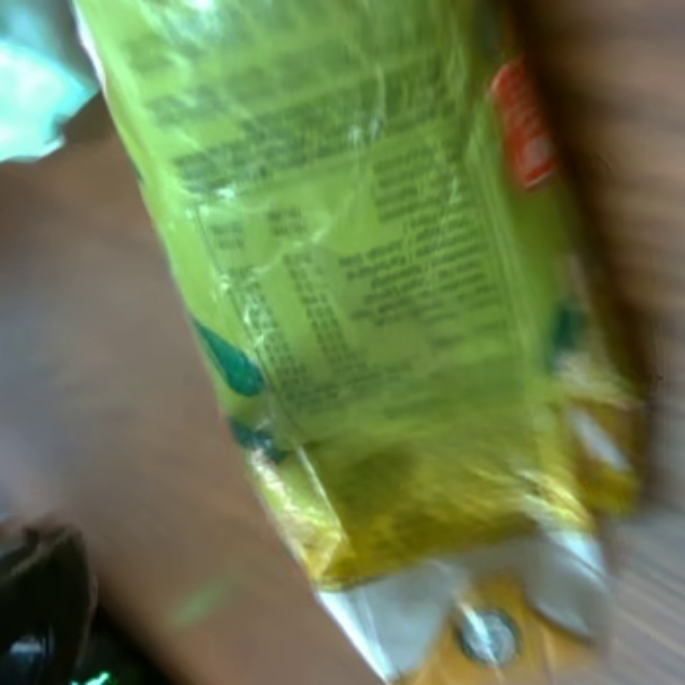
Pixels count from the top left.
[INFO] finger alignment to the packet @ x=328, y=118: 0.9 cm to the left and 6.2 cm up
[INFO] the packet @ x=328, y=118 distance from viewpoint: 8.4 cm
